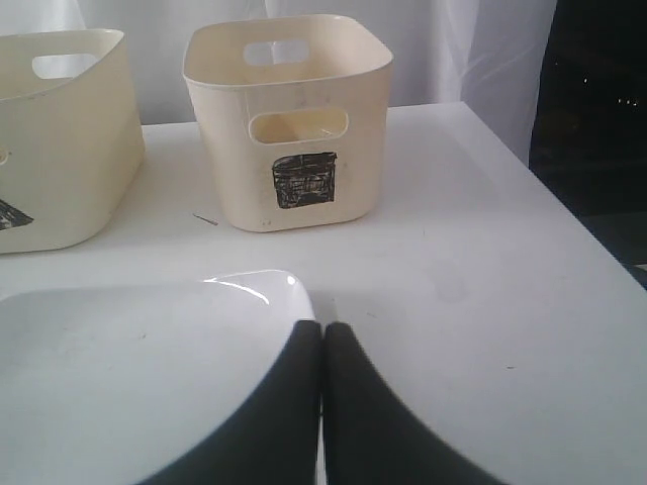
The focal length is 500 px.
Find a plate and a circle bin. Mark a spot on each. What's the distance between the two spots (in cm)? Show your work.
Plate: at (119, 376), depth ~ 33.1 cm
Circle bin: at (293, 126), depth ~ 61.3 cm
Offset across the image ~ 23.9 cm
Depth offset = 61.3 - 33.1 = 28.2 cm
Distance = sqrt(offset across the image**2 + depth offset**2) = sqrt(23.9**2 + 28.2**2) = 37.0 cm
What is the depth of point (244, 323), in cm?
36.3
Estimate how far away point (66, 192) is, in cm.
43.1
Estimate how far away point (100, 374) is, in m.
0.333
